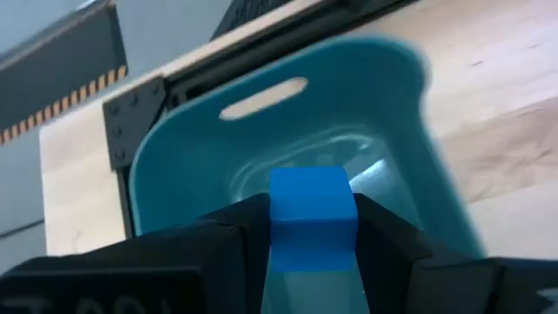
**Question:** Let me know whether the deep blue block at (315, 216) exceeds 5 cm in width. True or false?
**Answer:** false

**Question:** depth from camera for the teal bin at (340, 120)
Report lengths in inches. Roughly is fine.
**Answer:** ~7 in

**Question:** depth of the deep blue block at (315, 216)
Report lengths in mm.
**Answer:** ~94 mm

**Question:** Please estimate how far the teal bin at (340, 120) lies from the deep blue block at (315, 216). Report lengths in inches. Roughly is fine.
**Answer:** ~4 in

